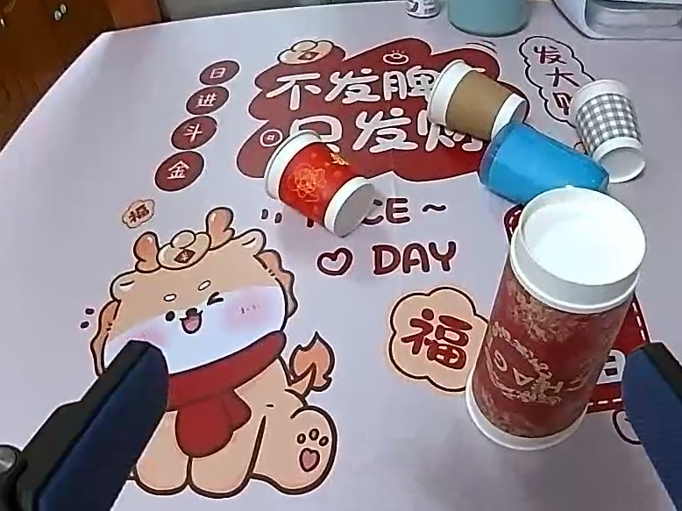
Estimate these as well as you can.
The teal canister, the small red cup at pixel [306, 175]: which is bigger in real life?
The teal canister
Direction in the image for moving the blue cup at pixel [525, 164] to the teal canister? Answer up or down.
Up
If the robot picked up the teal canister, which horizontal direction would it need to carry it to reach the small red cup at pixel [306, 175]?
Left
How do I get the blue cup at pixel [525, 164] to the location of the small red cup at pixel [306, 175]? Answer in camera directions: left/right, up/down, forward/back. Use cm. A rough figure will do.
Left 19 cm, then down 1 cm, then back 1 cm
Destination is the teal canister. Moving the small red cup at pixel [306, 175] there: closer to the camera or farther from the camera?
Farther
